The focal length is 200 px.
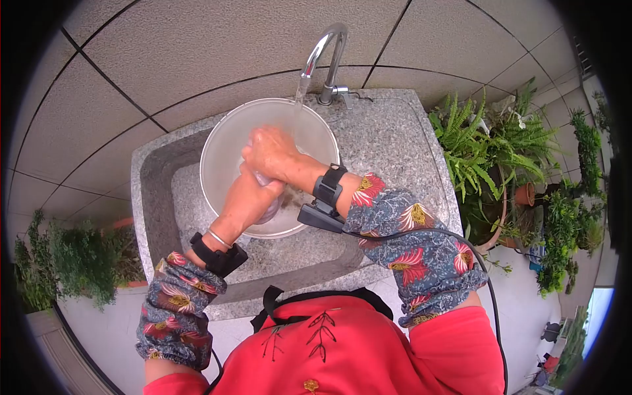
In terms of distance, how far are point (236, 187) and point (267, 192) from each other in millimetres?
55

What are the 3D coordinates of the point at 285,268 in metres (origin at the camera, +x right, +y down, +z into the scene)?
(-0.101, 0.214, 0.656)

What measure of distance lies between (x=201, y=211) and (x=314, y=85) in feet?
1.82

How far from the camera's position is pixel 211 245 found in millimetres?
258

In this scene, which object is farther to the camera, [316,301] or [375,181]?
[316,301]

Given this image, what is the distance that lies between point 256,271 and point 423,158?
0.65 m

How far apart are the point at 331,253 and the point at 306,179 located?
1.484ft

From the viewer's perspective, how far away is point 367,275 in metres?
0.48

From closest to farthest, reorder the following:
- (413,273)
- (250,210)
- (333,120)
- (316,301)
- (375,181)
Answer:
(413,273)
(375,181)
(250,210)
(316,301)
(333,120)

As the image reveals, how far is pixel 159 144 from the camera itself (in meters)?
0.45

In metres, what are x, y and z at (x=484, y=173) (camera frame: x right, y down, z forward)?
(0.559, -0.102, 0.492)

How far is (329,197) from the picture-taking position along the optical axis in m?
0.26

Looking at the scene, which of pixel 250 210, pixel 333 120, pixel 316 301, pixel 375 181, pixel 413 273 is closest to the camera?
pixel 413 273

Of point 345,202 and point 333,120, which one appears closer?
point 345,202

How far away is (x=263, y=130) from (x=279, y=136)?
2.7 centimetres

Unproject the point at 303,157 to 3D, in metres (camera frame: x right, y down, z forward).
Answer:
(-0.018, -0.069, 0.292)

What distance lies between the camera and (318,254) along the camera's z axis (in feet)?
2.20

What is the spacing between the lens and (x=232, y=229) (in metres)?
0.27

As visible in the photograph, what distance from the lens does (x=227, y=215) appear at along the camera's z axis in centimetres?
28.2

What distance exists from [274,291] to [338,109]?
0.48 meters

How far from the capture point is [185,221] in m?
0.63

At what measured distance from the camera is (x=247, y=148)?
1.007 feet

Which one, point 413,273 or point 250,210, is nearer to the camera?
point 413,273
